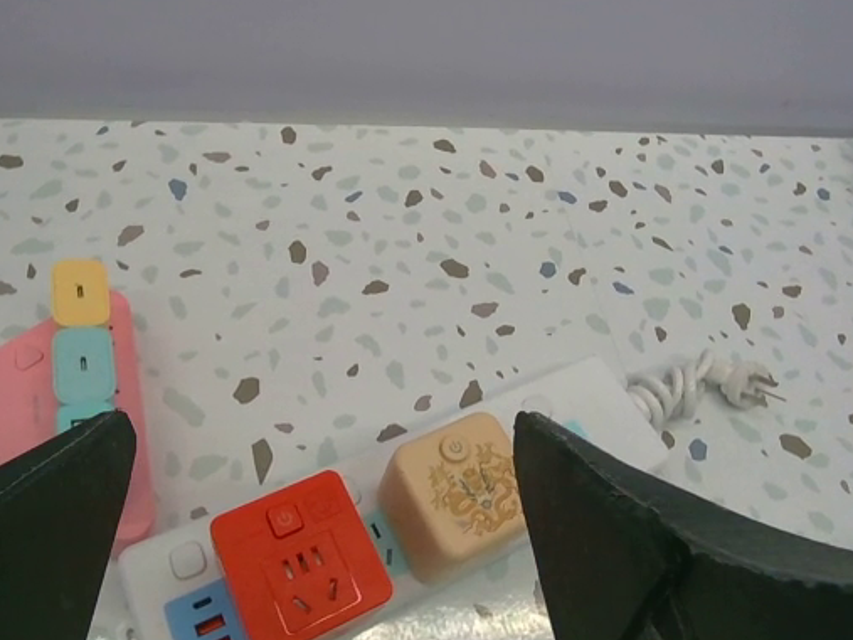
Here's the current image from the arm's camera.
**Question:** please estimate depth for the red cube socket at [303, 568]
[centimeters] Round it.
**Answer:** Approx. 26 cm

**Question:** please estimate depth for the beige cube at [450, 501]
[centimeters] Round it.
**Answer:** Approx. 28 cm

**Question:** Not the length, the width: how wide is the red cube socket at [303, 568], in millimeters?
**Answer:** Approx. 58 mm

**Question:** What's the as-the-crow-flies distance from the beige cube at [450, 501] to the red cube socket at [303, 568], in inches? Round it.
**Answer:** Approx. 3 in

